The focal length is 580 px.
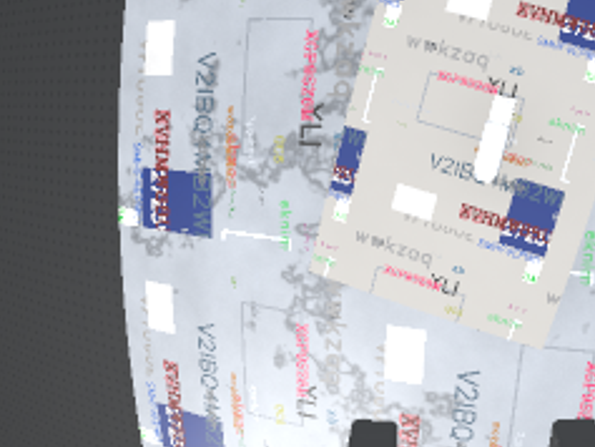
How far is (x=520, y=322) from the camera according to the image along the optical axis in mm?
316

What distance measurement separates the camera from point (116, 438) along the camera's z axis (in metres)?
1.497

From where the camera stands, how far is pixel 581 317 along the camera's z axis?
310 mm

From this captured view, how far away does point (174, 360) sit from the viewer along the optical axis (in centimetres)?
44.2

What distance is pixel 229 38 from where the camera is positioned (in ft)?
1.218

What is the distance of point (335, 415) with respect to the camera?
0.391m

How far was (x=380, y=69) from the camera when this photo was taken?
1.059 feet
